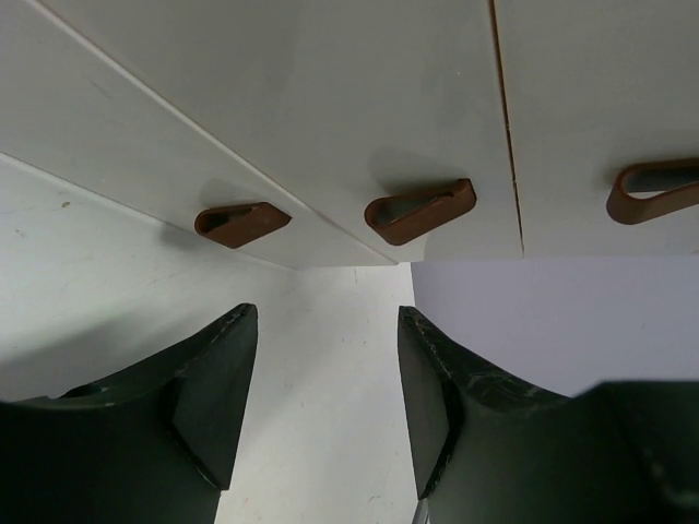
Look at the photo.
Point (125, 492) appears at a camera distance of 2.6 in.
Point (618, 119) appears at a camera distance of 3.9 in.
Point (658, 289) appears at a camera distance of 21.0 in.
Point (634, 345) appears at a camera distance of 22.3 in.
Point (141, 396) appears at a camera distance of 2.8 in.
Point (465, 192) appears at a camera distance of 5.3 in.
